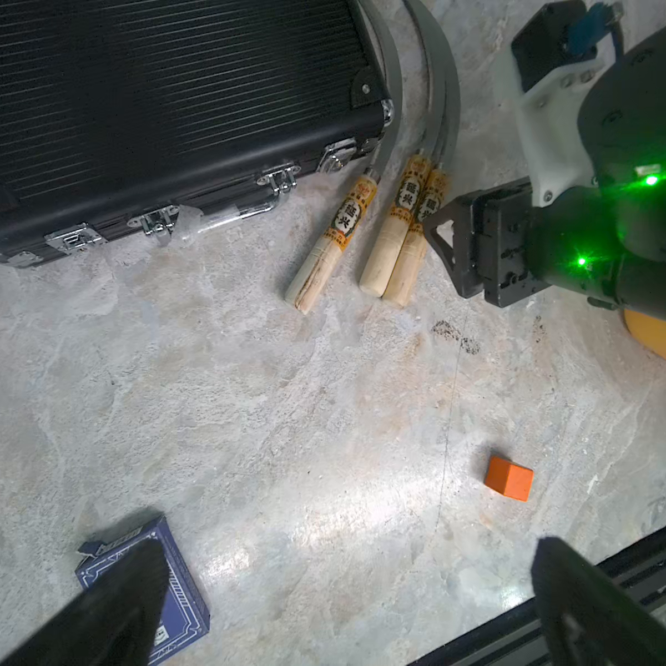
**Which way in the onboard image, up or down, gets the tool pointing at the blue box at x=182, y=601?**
down

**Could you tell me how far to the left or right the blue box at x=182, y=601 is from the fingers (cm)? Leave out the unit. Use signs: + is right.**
-12.7

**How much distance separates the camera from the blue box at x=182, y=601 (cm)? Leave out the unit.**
28.6

